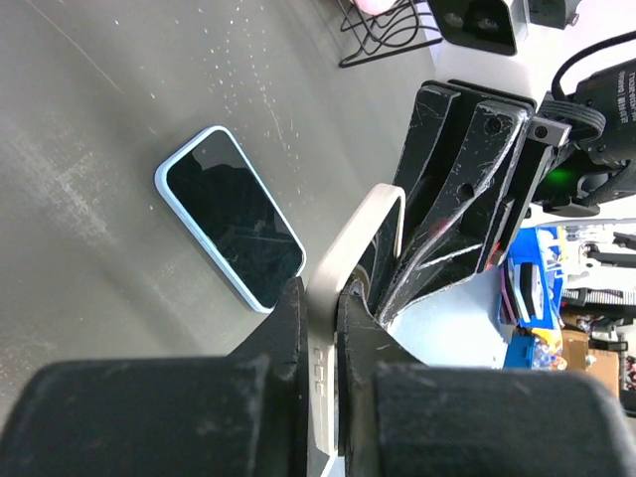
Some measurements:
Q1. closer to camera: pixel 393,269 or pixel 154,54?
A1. pixel 393,269

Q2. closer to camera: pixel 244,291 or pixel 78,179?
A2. pixel 78,179

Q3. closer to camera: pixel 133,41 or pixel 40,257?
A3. pixel 40,257

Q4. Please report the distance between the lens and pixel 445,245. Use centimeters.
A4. 21.4

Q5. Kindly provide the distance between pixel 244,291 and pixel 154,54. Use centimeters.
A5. 18.7

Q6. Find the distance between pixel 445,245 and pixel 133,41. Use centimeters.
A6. 24.3

